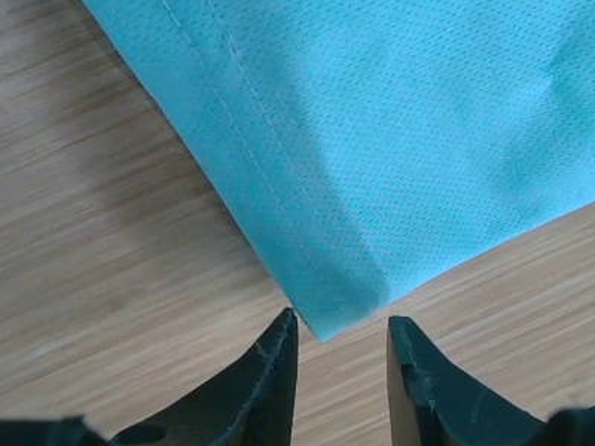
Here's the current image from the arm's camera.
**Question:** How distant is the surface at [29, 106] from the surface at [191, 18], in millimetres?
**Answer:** About 33 millimetres, straight-line.

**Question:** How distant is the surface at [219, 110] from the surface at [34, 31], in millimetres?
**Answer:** About 33 millimetres, straight-line.

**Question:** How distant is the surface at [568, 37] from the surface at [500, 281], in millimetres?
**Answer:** About 88 millimetres, straight-line.

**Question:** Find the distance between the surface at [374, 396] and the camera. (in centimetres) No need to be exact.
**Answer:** Around 22 centimetres.

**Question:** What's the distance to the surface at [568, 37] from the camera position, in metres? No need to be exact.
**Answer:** It's 0.12 metres away.

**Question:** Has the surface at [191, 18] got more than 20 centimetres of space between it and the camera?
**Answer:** no

